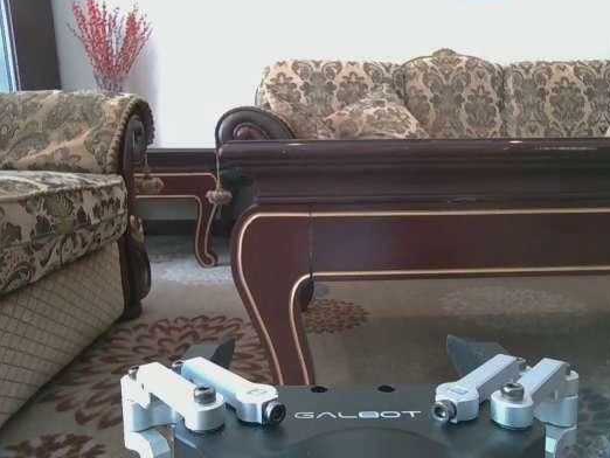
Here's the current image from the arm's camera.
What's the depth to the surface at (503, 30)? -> 260.1 cm or so.
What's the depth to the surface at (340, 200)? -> 67.1 cm or so.
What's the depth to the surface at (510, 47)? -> 261.6 cm or so.
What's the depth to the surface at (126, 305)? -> 133.2 cm or so.
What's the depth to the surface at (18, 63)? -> 224.8 cm or so.
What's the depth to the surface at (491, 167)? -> 64.8 cm or so.
